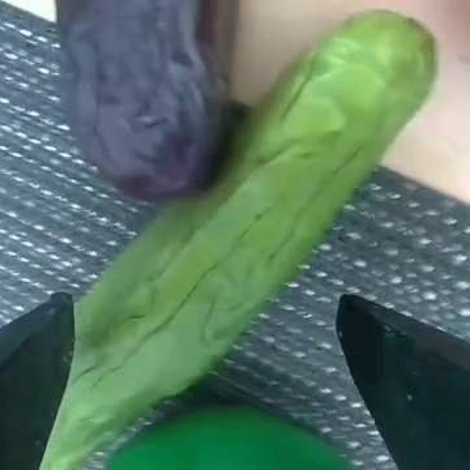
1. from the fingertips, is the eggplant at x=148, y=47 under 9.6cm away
Yep.
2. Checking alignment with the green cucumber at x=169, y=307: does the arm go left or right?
Left.
